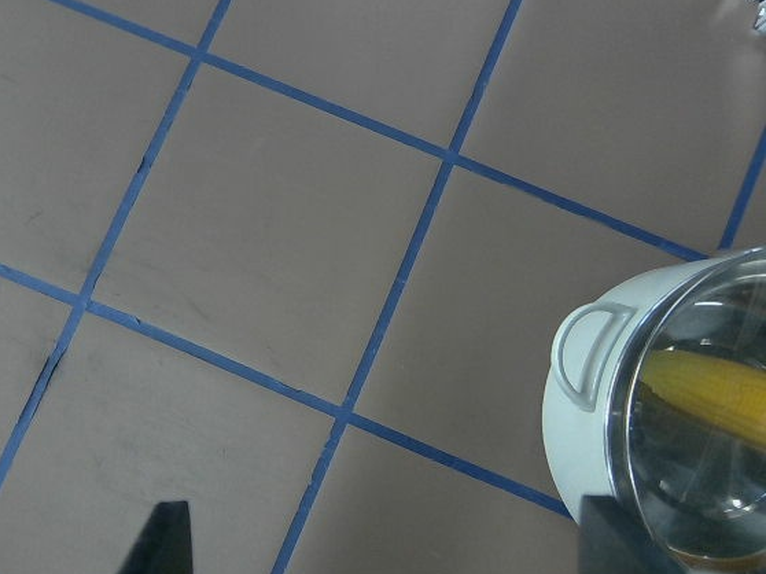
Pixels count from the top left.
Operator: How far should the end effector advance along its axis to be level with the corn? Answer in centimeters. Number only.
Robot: 27.4
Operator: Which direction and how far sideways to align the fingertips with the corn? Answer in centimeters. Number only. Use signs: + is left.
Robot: -25.8
